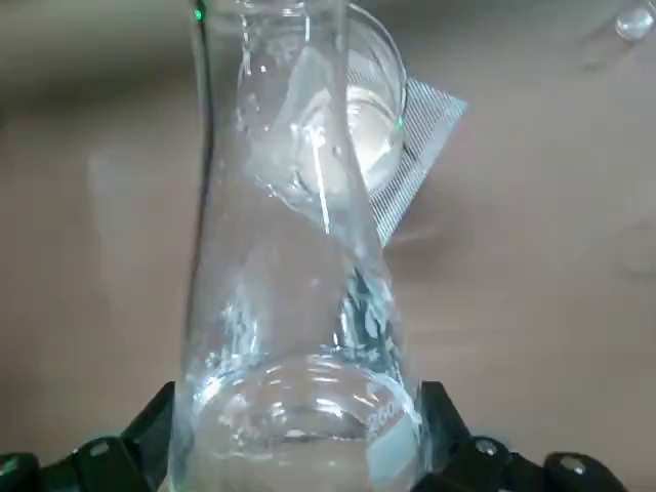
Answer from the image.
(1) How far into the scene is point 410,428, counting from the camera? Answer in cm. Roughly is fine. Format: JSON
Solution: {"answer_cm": 15}
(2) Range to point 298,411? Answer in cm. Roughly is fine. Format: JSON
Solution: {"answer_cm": 15}
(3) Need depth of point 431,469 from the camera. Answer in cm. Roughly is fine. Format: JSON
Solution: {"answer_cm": 13}
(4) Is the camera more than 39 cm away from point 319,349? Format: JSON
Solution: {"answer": false}
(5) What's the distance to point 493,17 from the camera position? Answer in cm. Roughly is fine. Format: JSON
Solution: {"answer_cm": 40}
